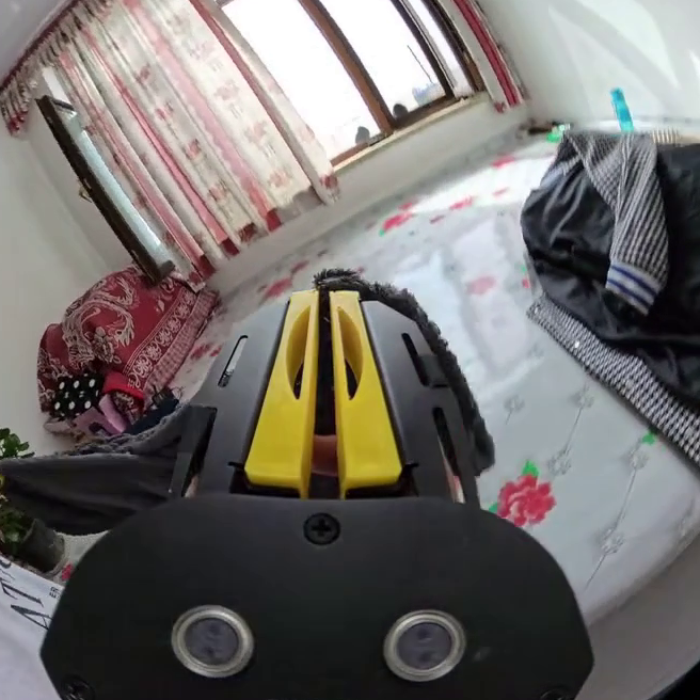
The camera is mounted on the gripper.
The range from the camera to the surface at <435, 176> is 1911mm.
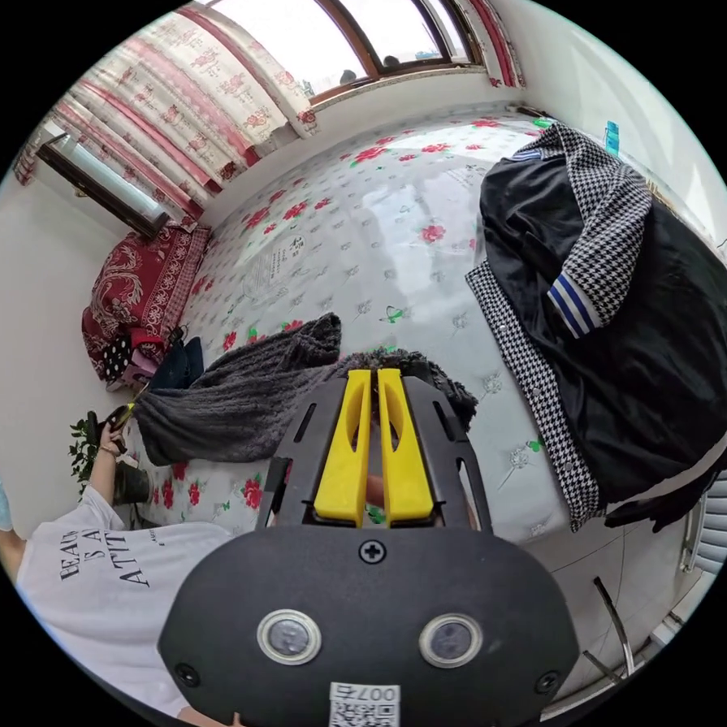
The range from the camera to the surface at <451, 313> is 507mm.
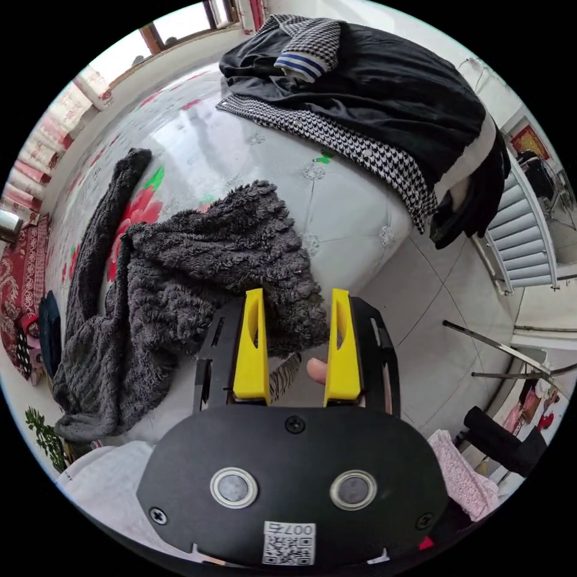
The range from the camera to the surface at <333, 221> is 205mm.
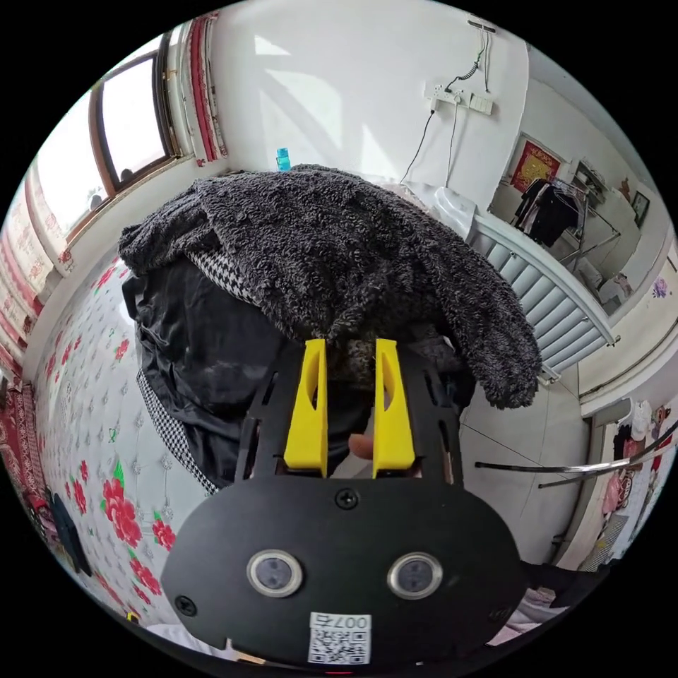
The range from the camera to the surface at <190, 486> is 304mm.
